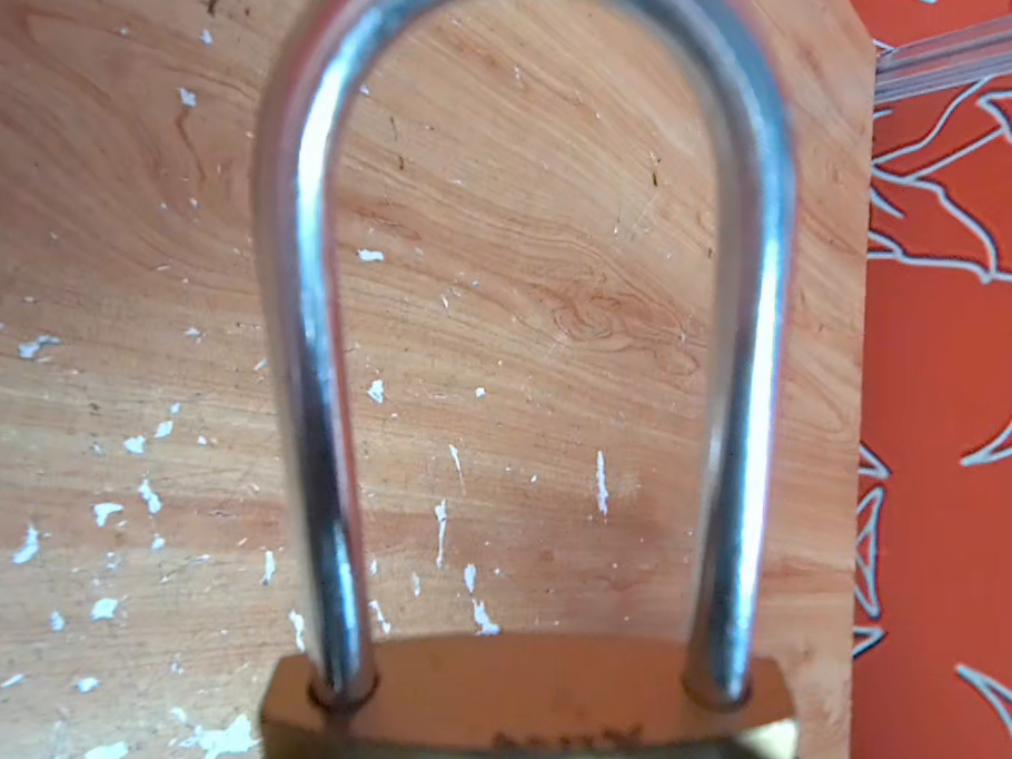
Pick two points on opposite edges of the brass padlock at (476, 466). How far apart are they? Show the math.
Actual size ≈ 4.7 cm
Edges: (289, 467), (768, 466)
Apparent size = √((768 − 289)² + (467 − 466)²) = 479 px
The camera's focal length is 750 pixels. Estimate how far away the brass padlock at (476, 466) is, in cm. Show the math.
Distance from the camera = focal length × actual size / apparent size = 750 × 4.7 / 479 = 7.4 cm
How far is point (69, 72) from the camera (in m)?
0.187
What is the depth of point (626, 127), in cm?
37.7
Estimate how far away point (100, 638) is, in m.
0.190
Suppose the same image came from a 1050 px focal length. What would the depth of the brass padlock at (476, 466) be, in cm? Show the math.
Distance from the camera = focal length × actual size / apparent size = 1050 × 4.7 / 479 = 10.3 cm
